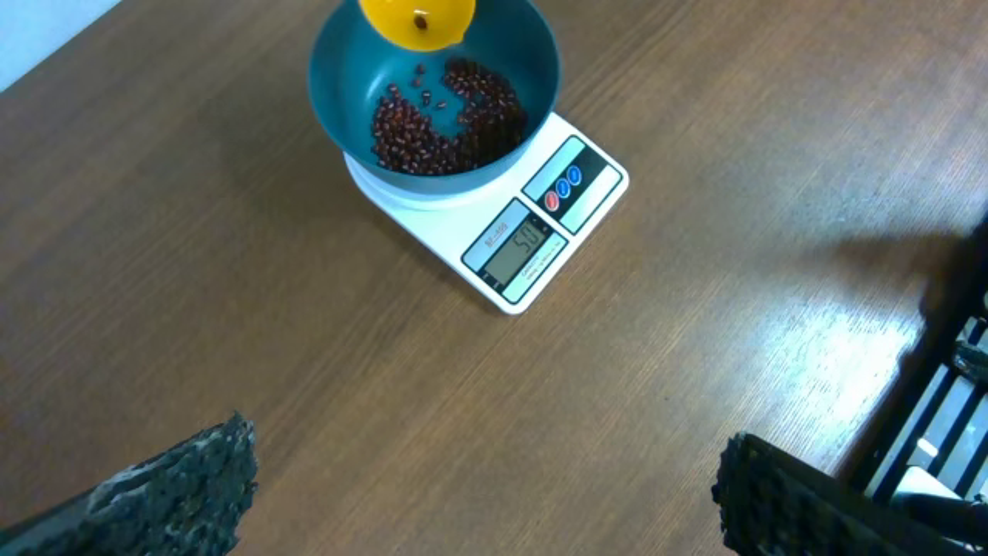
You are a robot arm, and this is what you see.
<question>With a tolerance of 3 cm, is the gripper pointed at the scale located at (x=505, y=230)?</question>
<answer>no</answer>
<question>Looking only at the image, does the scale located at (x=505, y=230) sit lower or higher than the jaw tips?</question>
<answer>higher</answer>
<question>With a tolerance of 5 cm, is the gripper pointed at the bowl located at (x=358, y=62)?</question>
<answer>no</answer>
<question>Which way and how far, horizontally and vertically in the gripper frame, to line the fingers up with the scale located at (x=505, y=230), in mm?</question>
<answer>right 8 mm and down 66 mm</answer>
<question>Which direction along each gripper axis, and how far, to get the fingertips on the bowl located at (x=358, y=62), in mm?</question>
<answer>left 103 mm, up 53 mm and forward 340 mm</answer>
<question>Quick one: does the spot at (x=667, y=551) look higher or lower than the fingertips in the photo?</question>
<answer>lower</answer>
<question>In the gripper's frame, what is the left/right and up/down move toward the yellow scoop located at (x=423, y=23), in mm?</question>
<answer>left 41 mm and up 78 mm</answer>
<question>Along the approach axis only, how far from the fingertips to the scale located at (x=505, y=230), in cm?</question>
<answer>~29.7 cm</answer>
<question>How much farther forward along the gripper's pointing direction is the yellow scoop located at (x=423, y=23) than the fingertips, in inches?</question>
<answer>~10.0 in</answer>
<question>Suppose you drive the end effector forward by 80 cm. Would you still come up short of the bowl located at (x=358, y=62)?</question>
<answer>no</answer>
